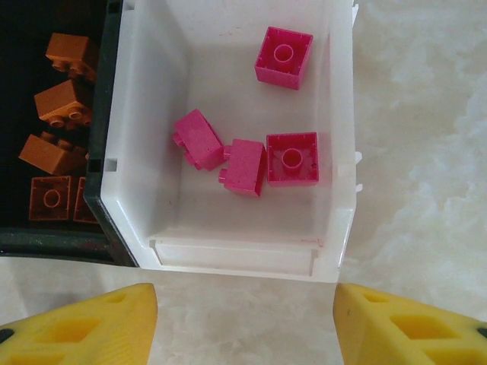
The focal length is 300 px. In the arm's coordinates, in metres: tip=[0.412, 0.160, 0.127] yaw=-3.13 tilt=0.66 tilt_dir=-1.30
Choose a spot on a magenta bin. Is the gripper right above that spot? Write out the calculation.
Magenta bin: pixel (229, 255)
Where the gripper would land: (271, 272)
Gap right in the image ~ -0.023 m
Gap up in the image ~ 0.010 m
Image right, in the arm's axes = (cos(yaw), sin(yaw)) = (cos(-3.13), sin(-3.13)) = (-1.000, -0.012)
Image up, in the arm's axes = (-sin(yaw), cos(yaw)) = (0.012, -1.000)
Move = gap right * image right + gap up * image up = -0.023 * (-1.000, -0.012) + 0.010 * (0.012, -1.000) = (0.023, -0.010) m
Goal = tip + move = (0.412, 0.160) + (0.023, -0.010) = (0.435, 0.150) m
Length of the move = sqrt(0.023**2 + (-0.010)**2) = 0.025 m
Lined up (within 0.02 m)? 0.025 >= 0.02, so no
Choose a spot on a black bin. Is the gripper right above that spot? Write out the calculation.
Black bin: pixel (46, 243)
Where the gripper would land: (271, 272)
Gap right in the image ~ -0.146 m
Gap up in the image ~ 0.017 m
Image right, in the arm's axes = (cos(yaw), sin(yaw)) = (cos(-3.13), sin(-3.13)) = (-1.000, -0.012)
Image up, in the arm's axes = (-sin(yaw), cos(yaw)) = (0.012, -1.000)
Move = gap right * image right + gap up * image up = -0.146 * (-1.000, -0.012) + 0.017 * (0.012, -1.000) = (0.146, -0.015) m
Goal = tip + move = (0.412, 0.160) + (0.146, -0.015) = (0.558, 0.145) m
Length of the move = sqrt(0.146**2 + (-0.015)**2) = 0.147 m
Lined up (within 0.02 m)? 0.147 >= 0.02, so no
